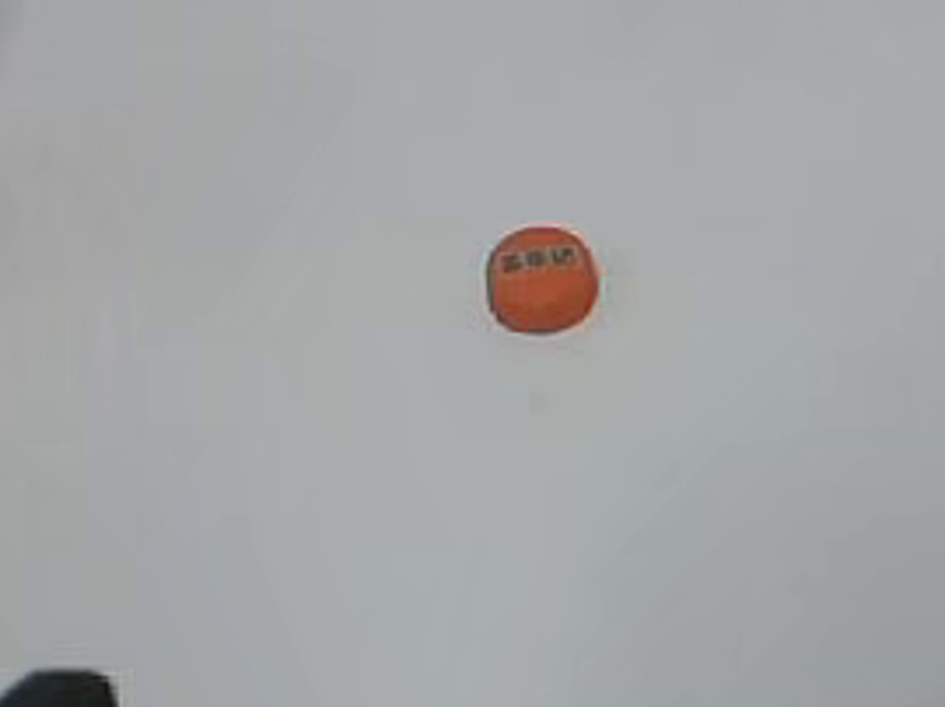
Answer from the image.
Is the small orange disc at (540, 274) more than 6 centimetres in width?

nope

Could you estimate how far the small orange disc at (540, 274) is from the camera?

about 45.1 centimetres

